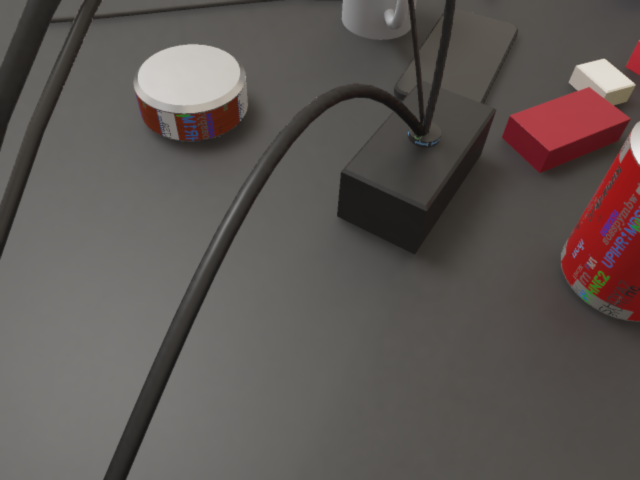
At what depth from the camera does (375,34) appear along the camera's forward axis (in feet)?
1.77

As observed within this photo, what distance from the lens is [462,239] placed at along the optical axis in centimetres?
39.6

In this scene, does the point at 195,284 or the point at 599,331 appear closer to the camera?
the point at 195,284

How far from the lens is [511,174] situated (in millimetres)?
438

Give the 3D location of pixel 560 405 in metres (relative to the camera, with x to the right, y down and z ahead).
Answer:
(0.134, 0.092, 0.324)

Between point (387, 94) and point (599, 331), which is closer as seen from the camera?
point (387, 94)

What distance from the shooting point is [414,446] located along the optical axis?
12.08 inches

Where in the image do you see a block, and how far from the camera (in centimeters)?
[564, 129], 43.7 centimeters

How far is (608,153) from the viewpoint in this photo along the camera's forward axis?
45.7 cm

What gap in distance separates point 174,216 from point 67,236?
0.231ft

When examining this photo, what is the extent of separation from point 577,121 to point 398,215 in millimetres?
182

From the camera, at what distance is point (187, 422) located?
1.018ft

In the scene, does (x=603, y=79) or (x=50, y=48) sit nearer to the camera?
(x=603, y=79)

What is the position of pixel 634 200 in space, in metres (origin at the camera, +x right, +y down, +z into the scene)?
(0.164, -0.021, 0.302)

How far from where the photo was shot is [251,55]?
521mm

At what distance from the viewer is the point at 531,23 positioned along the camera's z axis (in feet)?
1.88

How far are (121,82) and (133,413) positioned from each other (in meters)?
0.37

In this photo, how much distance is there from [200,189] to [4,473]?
211mm
